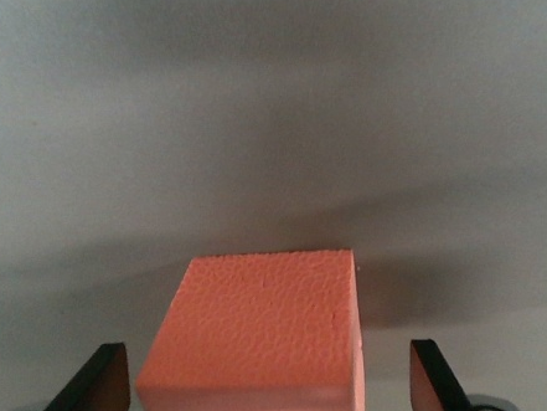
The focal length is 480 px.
**Question:** Point to an orange block, then give the depth in centimeters. Not visible? Then just say "n/a".
**Answer:** (257, 355), 13.9 centimeters

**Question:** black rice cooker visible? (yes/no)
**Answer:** no

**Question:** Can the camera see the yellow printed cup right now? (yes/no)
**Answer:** no

